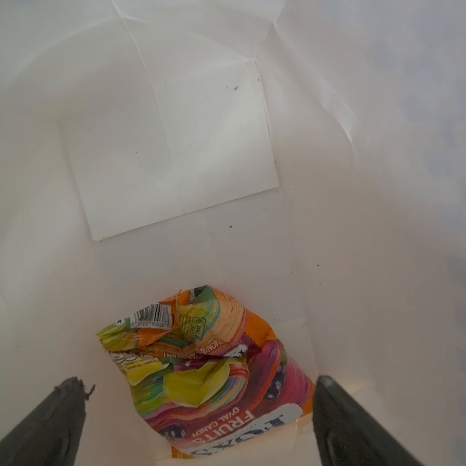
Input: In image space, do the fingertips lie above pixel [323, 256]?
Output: no
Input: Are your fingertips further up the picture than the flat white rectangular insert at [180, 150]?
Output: no
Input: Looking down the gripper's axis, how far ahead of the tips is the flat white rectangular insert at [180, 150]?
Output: approximately 5.9 inches
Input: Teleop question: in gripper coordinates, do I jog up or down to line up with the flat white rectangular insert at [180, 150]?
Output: up
